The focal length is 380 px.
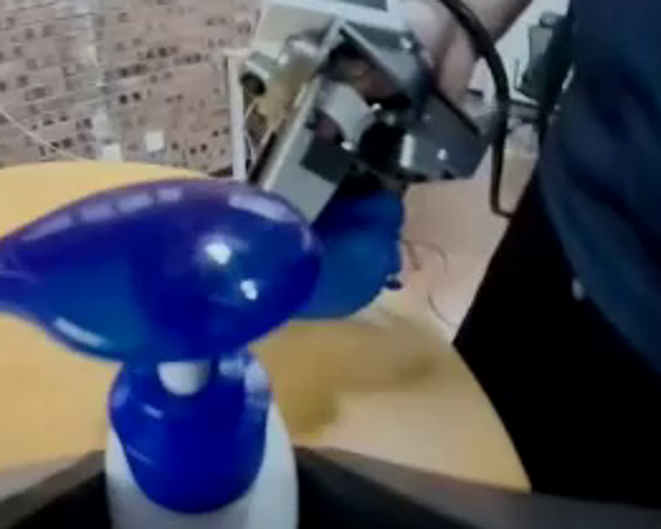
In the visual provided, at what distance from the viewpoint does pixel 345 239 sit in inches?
7.70

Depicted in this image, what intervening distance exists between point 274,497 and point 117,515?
3.7cm

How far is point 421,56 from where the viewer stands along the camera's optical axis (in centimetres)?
17.6

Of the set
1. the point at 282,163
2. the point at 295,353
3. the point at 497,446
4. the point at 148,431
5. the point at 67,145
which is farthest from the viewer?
the point at 67,145

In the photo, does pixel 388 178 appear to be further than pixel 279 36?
Yes

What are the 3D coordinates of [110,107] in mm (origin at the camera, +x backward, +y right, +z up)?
(-1383, -904, 703)

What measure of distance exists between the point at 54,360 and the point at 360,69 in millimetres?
254

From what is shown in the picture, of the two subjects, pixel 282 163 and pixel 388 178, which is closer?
pixel 282 163

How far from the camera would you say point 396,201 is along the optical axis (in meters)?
0.22

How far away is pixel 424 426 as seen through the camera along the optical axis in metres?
0.22

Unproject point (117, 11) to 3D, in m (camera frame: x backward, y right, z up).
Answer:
(-1.228, -0.790, 1.075)

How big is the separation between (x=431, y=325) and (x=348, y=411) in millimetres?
96

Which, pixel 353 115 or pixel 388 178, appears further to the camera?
pixel 388 178

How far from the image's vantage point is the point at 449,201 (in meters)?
1.95

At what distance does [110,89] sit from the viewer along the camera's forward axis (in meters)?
1.35

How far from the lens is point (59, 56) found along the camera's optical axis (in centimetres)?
110.9

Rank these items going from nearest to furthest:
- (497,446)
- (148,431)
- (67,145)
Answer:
(148,431) < (497,446) < (67,145)

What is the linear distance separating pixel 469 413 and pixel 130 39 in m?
1.76

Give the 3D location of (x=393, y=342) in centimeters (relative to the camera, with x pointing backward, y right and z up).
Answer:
(-26.5, 4.3, -5.2)

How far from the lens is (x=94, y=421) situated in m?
0.18

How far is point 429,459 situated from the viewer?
201 mm

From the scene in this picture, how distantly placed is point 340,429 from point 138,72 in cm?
174.6

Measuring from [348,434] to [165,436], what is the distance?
162 millimetres
